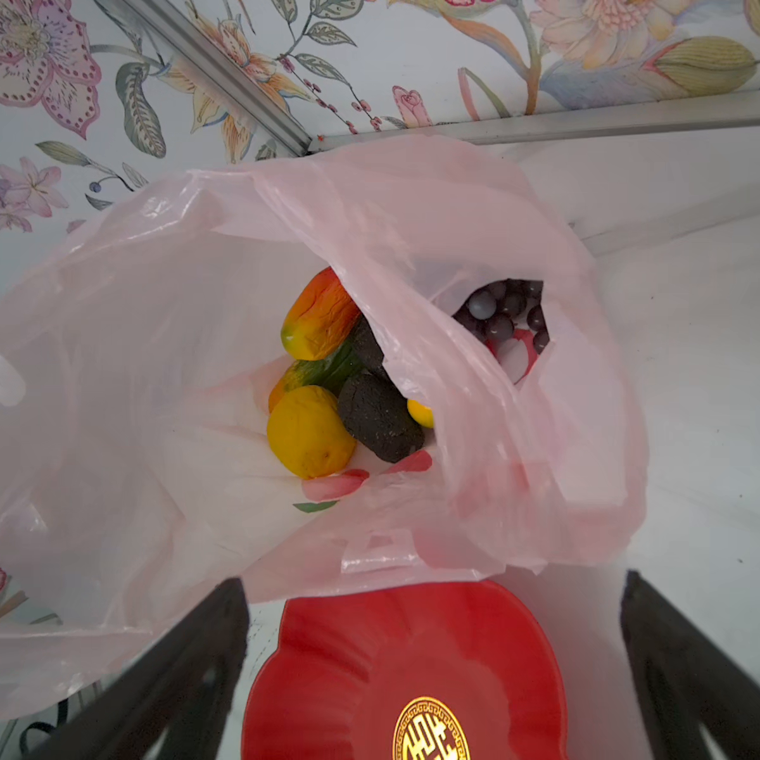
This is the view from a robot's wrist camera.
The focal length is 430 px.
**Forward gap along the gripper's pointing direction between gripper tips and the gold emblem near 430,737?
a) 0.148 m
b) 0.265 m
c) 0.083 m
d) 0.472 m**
c

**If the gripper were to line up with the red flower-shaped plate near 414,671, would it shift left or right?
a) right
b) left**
b

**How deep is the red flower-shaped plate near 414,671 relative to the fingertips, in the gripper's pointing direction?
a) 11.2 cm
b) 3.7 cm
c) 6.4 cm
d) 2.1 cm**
a

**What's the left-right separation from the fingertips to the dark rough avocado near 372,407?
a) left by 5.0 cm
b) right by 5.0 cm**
a

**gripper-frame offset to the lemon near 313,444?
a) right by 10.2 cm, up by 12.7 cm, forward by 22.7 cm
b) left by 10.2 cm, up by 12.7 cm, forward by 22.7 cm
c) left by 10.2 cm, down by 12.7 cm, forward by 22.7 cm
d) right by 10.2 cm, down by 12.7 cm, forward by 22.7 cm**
c

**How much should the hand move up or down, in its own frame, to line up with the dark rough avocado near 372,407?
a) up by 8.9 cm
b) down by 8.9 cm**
b

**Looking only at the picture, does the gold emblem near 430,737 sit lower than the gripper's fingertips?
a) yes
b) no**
a

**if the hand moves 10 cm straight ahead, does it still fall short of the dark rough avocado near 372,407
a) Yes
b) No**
a

